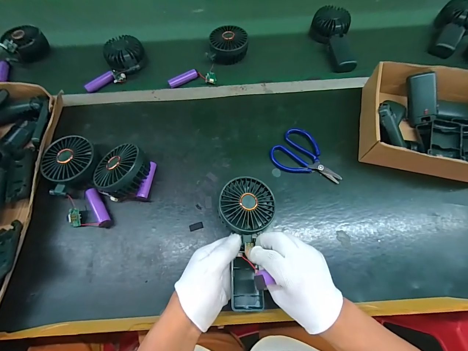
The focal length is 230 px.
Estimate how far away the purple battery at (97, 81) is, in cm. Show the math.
Edge pixels: (86, 90), (113, 74)
Actual size ≈ 7.0 cm
Size in pixels = √((113 − 86)² + (90 − 74)²) = 31 px
Distance = focal length × actual size / size in pixels = 230 × 7.0 / 31 = 51.9 cm
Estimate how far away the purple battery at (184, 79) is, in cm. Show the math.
Edge pixels: (168, 85), (197, 72)
Actual size ≈ 7.0 cm
Size in pixels = √((197 − 168)² + (85 − 72)²) = 32 px
Distance = focal length × actual size / size in pixels = 230 × 7.0 / 32 = 50.3 cm
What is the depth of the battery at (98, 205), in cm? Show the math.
Edge pixels: (90, 188), (106, 227)
Actual size ≈ 7.2 cm
Size in pixels = √((106 − 90)² + (227 − 188)²) = 42 px
Distance = focal length × actual size / size in pixels = 230 × 7.2 / 42 = 39.4 cm
